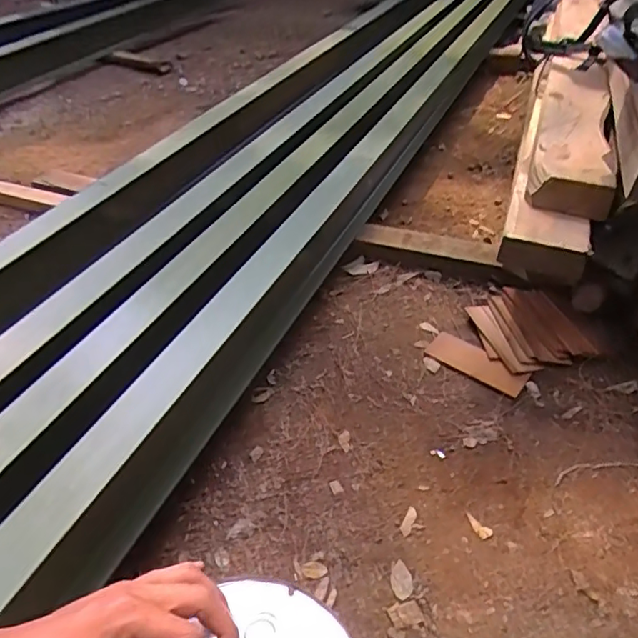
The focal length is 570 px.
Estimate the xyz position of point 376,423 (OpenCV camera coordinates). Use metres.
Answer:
(0.107, 0.195, 1.066)

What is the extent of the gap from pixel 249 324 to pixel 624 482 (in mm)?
719

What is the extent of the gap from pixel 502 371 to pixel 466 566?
0.43 metres

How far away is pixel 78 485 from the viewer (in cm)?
71.0

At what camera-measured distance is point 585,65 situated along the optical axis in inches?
65.87

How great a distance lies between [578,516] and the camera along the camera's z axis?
2.973ft

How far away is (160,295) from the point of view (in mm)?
999

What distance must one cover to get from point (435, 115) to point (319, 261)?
1.19 metres

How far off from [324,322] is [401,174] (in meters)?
0.81

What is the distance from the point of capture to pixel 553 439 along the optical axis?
102.6 cm

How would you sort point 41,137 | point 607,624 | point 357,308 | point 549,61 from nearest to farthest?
point 607,624
point 357,308
point 549,61
point 41,137

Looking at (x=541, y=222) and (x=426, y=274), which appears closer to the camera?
(x=541, y=222)

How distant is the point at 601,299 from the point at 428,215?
2.089 feet

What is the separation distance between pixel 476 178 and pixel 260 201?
0.94 metres

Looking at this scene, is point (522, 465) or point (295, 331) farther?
point (295, 331)

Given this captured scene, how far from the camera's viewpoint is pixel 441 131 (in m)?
2.25

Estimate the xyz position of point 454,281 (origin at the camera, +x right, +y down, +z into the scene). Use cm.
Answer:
(33.1, -9.3, 140.7)

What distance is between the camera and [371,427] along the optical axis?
1057 millimetres

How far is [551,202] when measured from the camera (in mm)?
1130

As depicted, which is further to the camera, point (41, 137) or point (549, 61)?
point (41, 137)

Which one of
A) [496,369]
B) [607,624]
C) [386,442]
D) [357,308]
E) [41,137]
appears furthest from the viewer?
[41,137]

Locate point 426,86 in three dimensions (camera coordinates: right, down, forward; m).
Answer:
(0.398, -0.859, 2.128)

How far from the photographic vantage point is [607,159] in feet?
3.80
